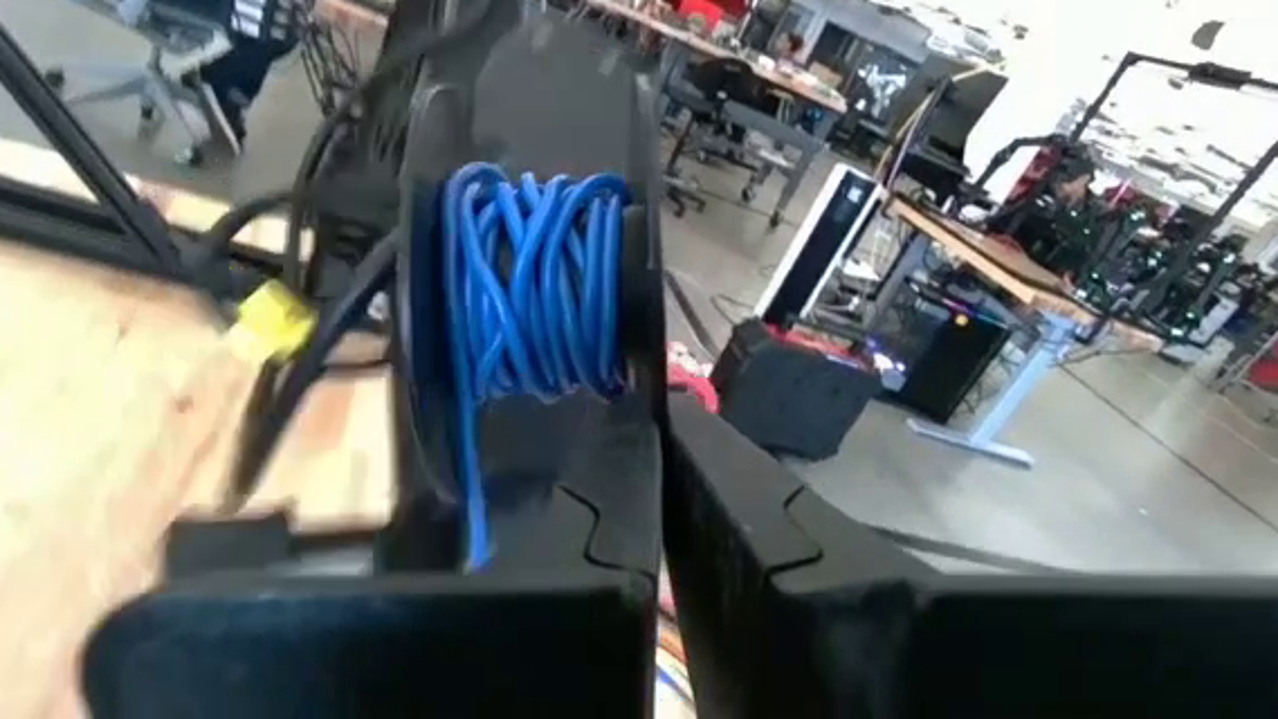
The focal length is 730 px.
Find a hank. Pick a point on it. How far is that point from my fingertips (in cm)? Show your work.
Where the fingertips would meet: pixel (656, 431), depth ≈ 10.9 cm
Hank: pixel (533, 279), depth ≈ 11.4 cm
Ahead = object depth - fingertip depth = 11.4 - 10.9 = 0.5 cm
Right of the fingertips ≈ -1.9 cm
Down from the fingertips ≈ -2.3 cm
Straight-line distance = √(ahead² + right² + down²) = √(0.5² + (-1.9)² + (-2.3)²) = 3.0 cm
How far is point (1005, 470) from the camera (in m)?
3.173
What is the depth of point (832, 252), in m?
2.582
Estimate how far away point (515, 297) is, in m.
0.113
